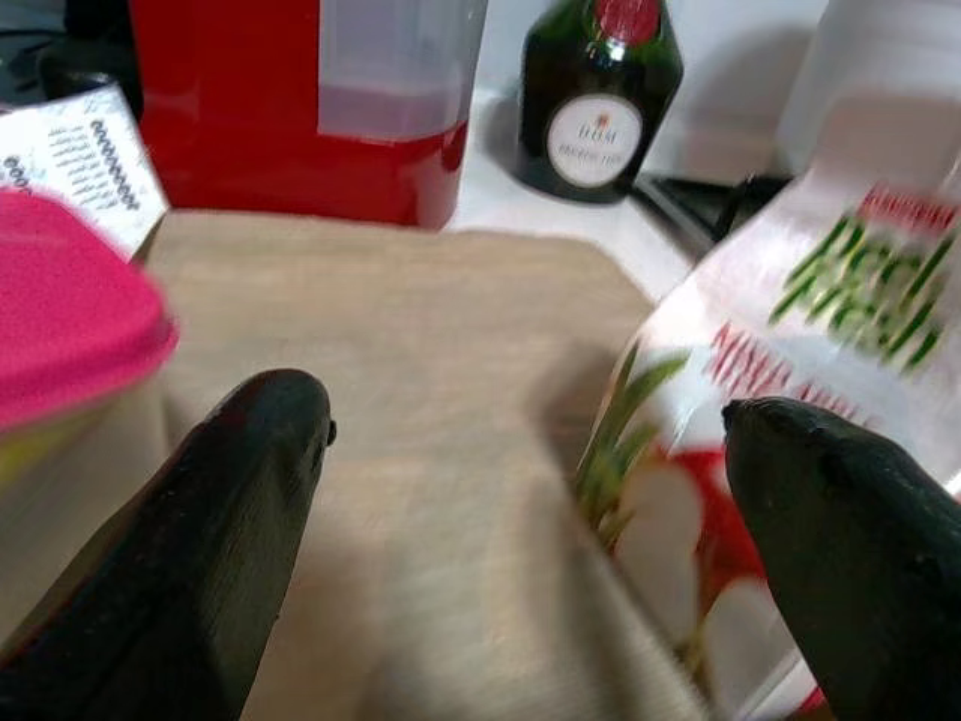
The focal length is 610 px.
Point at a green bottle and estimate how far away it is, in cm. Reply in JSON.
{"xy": [602, 59], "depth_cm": 35.5}
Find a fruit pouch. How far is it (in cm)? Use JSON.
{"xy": [826, 307], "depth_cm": 12.7}
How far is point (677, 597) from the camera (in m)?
0.135
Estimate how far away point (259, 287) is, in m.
0.230
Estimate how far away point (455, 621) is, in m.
0.134
